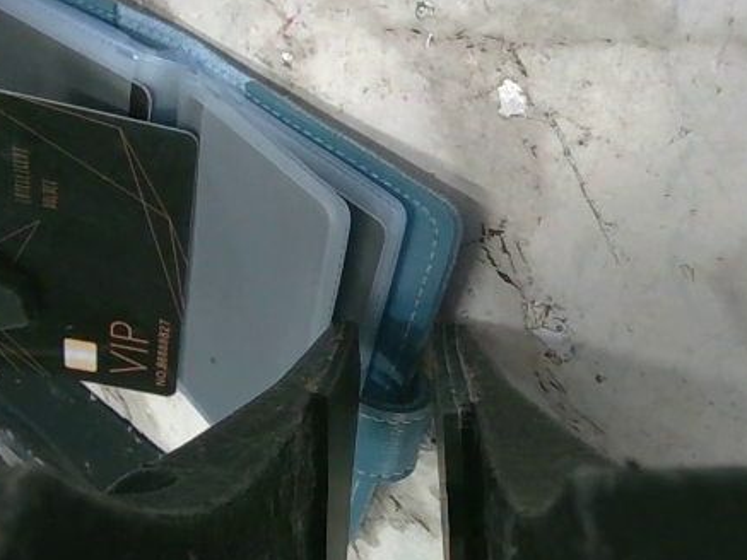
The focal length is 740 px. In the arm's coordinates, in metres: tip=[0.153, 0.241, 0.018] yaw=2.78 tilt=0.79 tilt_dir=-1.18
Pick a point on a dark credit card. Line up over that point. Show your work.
Dark credit card: pixel (72, 176)
Where the gripper would land: (398, 336)
Offset right in the image ≈ -0.081 m
Offset up in the image ≈ 0.026 m
Image right, in the arm's axes = (cos(yaw), sin(yaw)) = (cos(2.78), sin(2.78)) = (-0.935, 0.354)
Image up, in the arm's axes = (-sin(yaw), cos(yaw)) = (-0.354, -0.935)
Move = offset right × image right + offset up × image up = -0.081 × (-0.935, 0.354) + 0.026 × (-0.354, -0.935) = (0.067, -0.053) m
Target = tip + move = (0.153, 0.241) + (0.067, -0.053) = (0.220, 0.188) m
Distance to move = √(0.067² + (-0.053)²) = 0.085 m
Already lined up (within 0.02 m)? 0.085 ≥ 0.02, so no
